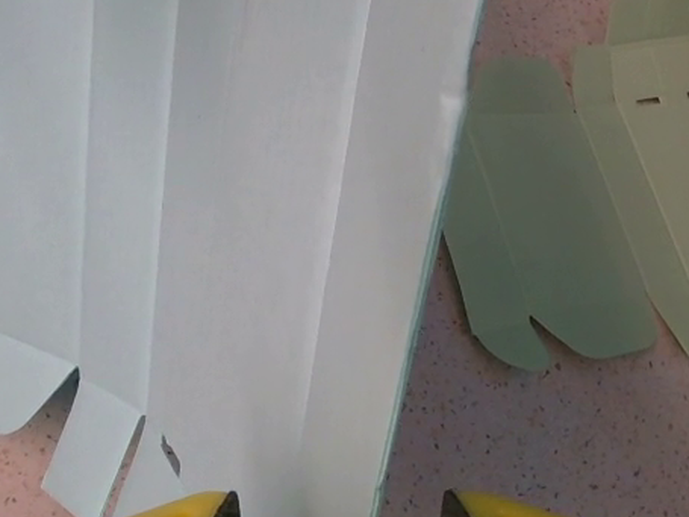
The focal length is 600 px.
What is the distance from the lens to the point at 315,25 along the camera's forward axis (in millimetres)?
109

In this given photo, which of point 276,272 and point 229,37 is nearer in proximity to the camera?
point 276,272

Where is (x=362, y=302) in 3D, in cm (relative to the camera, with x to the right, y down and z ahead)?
(0.3, 0.6, 8.5)

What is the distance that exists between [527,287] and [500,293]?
2.1 cm

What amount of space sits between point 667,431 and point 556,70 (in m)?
0.260

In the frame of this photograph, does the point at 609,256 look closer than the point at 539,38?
Yes

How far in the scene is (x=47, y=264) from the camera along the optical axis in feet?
0.723

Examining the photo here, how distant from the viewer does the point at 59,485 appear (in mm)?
215

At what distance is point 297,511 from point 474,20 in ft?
0.272

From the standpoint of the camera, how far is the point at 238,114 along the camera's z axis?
5.66 inches

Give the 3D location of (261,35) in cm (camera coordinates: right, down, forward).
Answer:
(-1.8, -4.8, 13.2)

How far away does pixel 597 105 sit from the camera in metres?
0.445

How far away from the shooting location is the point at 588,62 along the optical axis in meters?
0.449

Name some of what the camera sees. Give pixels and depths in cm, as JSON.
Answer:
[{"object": "upright panel", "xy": [300, 234], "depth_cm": 11.1}]

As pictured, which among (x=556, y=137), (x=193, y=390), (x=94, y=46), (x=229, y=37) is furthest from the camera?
(x=556, y=137)

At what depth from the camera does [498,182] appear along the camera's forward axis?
38.8cm

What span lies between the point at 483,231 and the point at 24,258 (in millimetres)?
255

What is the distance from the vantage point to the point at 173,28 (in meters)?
0.179
